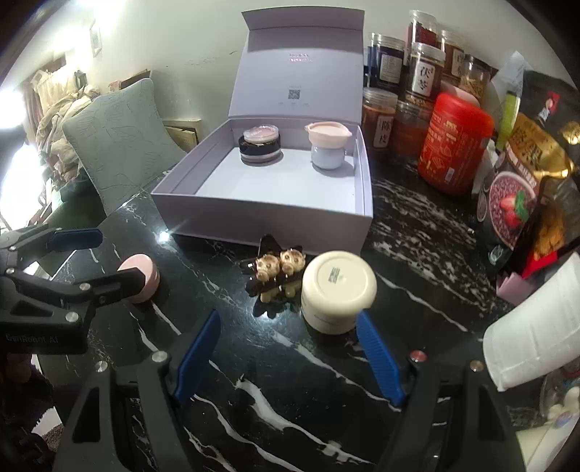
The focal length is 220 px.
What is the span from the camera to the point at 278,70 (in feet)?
0.950

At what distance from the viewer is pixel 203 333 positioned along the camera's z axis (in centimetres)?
9.1

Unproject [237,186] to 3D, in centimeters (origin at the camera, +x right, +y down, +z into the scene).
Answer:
(-6.9, -8.7, 28.6)

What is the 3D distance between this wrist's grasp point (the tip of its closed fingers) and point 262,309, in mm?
61

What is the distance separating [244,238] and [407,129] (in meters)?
0.316

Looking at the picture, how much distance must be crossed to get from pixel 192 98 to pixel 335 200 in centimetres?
84.7

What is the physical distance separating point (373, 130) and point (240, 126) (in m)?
0.223

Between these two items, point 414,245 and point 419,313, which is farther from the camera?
point 414,245

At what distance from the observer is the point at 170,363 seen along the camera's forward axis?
2.70 inches

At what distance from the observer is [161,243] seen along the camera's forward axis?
9.13 inches

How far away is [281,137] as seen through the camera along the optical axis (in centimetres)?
34.0

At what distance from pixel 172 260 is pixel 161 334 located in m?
0.083

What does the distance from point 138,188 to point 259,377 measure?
2.778ft

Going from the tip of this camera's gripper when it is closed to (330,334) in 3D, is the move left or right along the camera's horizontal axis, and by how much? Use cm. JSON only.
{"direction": "right", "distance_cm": 3.3}

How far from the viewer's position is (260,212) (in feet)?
0.619

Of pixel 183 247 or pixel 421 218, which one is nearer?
pixel 183 247

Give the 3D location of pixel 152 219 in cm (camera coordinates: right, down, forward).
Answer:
(-18.4, -4.3, 25.9)

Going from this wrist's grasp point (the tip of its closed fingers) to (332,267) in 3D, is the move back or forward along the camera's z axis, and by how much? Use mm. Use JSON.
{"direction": "forward", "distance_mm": 23}

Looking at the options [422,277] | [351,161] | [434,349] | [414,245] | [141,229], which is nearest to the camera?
[434,349]

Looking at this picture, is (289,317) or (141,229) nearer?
(289,317)

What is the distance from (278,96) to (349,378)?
0.391m

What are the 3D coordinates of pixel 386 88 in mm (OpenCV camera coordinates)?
(171, -284, 284)

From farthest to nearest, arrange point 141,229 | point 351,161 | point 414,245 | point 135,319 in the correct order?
point 351,161, point 141,229, point 414,245, point 135,319

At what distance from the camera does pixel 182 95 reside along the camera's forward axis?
0.709 metres

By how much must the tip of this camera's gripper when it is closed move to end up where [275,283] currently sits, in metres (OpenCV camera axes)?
(-0.012, -0.011, 0.050)

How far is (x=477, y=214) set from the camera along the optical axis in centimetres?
23.1

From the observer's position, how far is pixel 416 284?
193 mm
